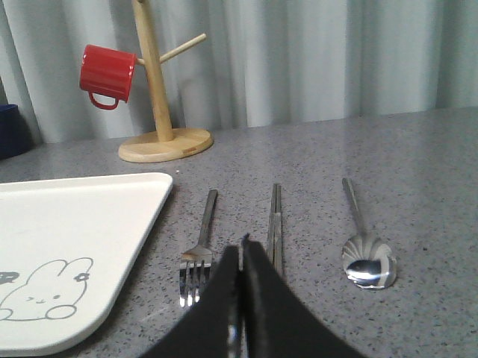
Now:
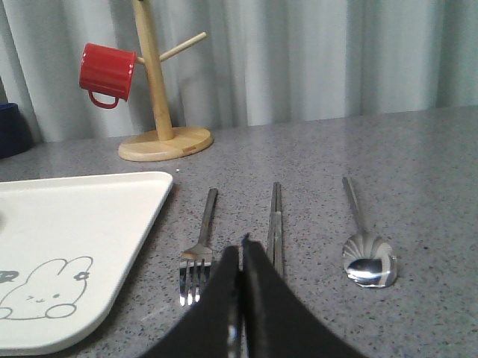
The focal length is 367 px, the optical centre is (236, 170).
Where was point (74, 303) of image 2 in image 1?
[74, 304]
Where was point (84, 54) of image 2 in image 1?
[85, 56]
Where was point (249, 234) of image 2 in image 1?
[248, 235]
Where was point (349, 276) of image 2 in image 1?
[349, 277]
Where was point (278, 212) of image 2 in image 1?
[278, 214]
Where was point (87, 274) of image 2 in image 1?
[87, 275]
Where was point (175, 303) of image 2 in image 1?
[174, 305]
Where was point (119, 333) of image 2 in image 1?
[120, 334]
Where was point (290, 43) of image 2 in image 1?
[290, 44]
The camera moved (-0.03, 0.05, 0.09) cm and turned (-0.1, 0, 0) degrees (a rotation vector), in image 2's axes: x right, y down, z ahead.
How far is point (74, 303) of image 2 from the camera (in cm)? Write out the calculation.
Match in image 1: (74, 304)
Lens distortion: small
With the camera's turn undone = (74, 304) rotated by (0.1, 0, 0) degrees = (74, 303)
Parallax in x = 74 - 74 = 0 px, too small to triangulate
Depth ≈ 25.8 cm
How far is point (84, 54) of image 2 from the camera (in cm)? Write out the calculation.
Match in image 1: (85, 56)
Lens distortion: small
With the camera's turn undone = (85, 56) rotated by (0.1, 0, 0) degrees = (85, 55)
Parallax in x = 85 - 84 = 1 px, too small to triangulate
Depth ≈ 49.3 cm
